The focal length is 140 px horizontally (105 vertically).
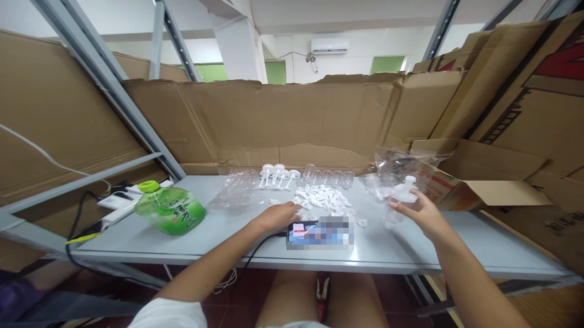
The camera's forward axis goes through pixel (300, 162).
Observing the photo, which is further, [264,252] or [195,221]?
[195,221]

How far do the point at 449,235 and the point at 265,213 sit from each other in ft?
1.145

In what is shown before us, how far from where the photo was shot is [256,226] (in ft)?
0.999

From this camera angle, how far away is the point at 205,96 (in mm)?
475

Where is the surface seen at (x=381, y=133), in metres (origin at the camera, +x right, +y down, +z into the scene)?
(0.290, -0.140, 0.514)

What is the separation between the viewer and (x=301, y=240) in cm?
34.4

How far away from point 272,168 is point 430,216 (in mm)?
498

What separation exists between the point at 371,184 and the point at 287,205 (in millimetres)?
347

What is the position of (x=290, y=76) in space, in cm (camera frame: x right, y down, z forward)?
(-21.9, -239.8, 300.9)

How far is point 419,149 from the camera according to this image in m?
0.520

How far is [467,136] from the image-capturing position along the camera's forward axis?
0.484 metres

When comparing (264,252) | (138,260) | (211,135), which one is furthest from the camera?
(211,135)

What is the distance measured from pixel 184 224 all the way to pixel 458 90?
0.880 metres

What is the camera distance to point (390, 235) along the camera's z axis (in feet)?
1.196

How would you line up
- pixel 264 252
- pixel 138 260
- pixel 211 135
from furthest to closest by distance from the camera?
1. pixel 211 135
2. pixel 138 260
3. pixel 264 252

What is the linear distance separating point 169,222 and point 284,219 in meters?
0.276

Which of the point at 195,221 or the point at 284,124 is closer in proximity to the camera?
the point at 195,221

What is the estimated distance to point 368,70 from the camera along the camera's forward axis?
2.819m

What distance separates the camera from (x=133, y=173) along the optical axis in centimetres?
56.7

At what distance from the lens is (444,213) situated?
434mm

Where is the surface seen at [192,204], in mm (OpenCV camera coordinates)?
(-288, 145, 383)

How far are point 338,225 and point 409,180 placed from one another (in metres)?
0.203
